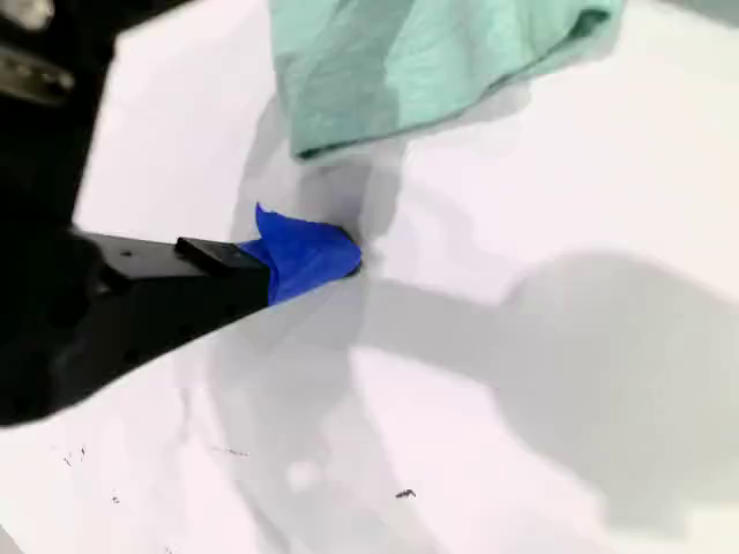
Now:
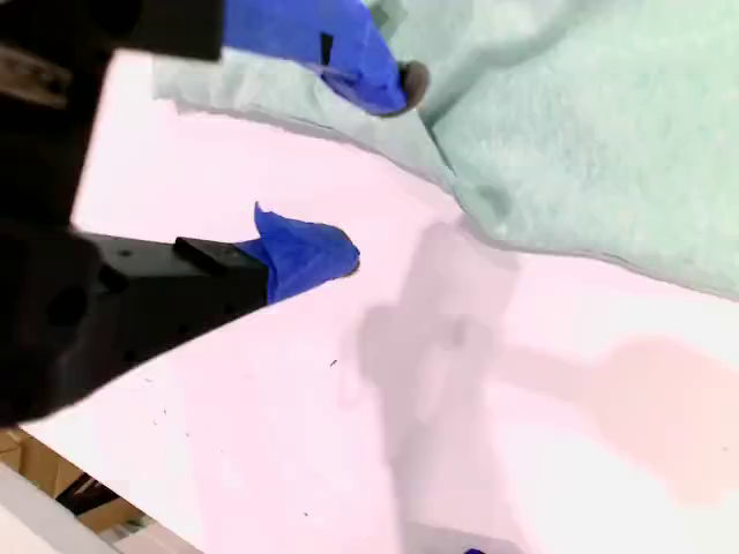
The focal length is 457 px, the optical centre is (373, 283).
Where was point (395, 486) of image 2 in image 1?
out of view
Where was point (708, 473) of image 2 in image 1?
out of view
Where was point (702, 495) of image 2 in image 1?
out of view
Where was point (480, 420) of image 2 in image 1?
out of view
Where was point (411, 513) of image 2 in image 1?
out of view
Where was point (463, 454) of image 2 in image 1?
out of view
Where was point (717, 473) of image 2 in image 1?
out of view
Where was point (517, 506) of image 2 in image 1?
out of view
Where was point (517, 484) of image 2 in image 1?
out of view
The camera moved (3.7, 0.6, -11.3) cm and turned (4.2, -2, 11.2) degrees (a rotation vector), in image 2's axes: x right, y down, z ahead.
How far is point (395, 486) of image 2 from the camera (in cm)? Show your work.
In image 1: out of view, so can't triangulate
Depth ≈ 19.2 cm
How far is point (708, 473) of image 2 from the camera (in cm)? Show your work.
In image 1: out of view, so can't triangulate
Depth ≈ 13.1 cm
